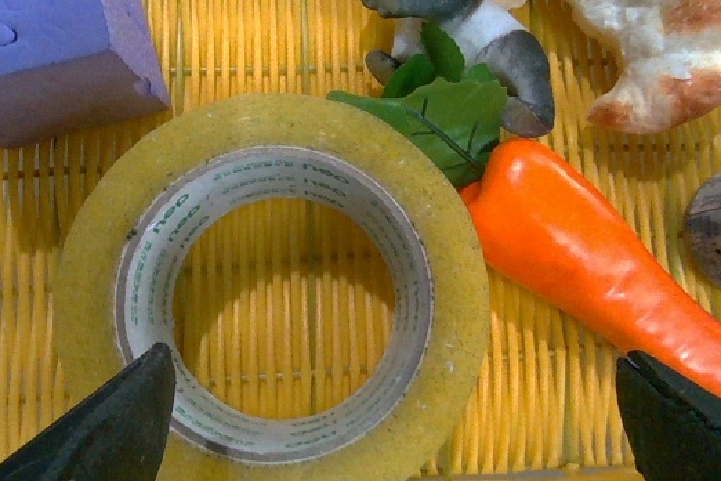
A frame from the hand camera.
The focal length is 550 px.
[request] Were the photo reflected across its horizontal midline, where would the blue block at pixel column 25, row 46 end up, right or left?
a: right
b: left
[reply] b
[request] After turning this image 90 degrees to the left, is the tape at pixel column 239, row 470 in the top or bottom half?
a: bottom
b: top
[reply] a
[request] After turning the image 90 degrees clockwise, is the blue block at pixel column 25, row 46 above or below the tape at pixel column 239, row 470?
a: below
b: above
[reply] b
